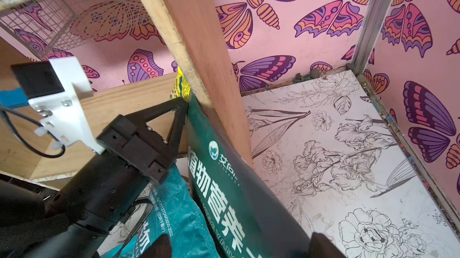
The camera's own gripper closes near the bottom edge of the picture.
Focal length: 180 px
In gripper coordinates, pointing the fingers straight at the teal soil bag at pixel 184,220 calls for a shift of 6.9 centimetres to the left and 8.5 centimetres down.
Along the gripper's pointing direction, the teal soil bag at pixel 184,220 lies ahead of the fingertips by 8.9 centimetres.
